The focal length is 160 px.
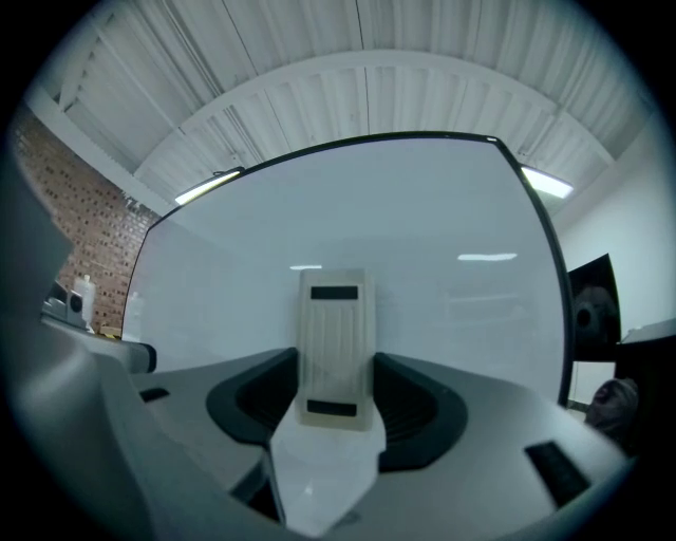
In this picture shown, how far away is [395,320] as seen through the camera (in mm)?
124

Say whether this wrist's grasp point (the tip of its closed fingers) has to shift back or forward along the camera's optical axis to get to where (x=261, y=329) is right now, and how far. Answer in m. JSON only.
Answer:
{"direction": "forward", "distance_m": 0.049}

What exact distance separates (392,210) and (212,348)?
0.28 meters

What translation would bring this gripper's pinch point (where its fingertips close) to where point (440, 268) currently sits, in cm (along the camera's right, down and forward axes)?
(10.1, -5.1, 1.9)

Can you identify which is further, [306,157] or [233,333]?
[306,157]

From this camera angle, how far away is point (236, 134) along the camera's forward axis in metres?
1.12

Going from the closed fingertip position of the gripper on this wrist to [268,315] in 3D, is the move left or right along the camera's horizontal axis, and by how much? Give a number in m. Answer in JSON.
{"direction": "left", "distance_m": 0.063}

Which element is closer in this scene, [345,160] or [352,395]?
[352,395]

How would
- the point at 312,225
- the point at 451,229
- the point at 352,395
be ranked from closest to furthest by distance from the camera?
the point at 352,395, the point at 451,229, the point at 312,225

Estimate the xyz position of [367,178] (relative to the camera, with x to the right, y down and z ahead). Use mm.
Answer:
(40, -112, 184)

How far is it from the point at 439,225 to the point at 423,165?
0.309ft

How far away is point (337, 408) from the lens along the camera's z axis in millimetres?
83

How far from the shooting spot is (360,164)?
0.20 metres

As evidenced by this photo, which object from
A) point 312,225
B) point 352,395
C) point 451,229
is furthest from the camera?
point 312,225

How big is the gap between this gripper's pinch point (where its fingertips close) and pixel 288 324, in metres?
0.06

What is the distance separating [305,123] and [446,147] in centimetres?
146.5

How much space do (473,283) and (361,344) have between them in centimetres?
11.2

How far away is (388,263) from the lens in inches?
5.56

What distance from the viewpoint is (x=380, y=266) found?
0.468ft

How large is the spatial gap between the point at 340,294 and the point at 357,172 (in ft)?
0.56

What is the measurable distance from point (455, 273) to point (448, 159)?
0.16 metres

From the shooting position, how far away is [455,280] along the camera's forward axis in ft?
0.39

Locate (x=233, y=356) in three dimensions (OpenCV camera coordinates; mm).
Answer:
(-119, 106, 154)

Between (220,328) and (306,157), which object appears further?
(306,157)

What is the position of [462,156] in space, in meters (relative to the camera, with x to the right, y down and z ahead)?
(0.173, -0.150, 0.156)

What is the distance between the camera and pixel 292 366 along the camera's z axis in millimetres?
87

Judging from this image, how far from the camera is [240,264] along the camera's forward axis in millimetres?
195
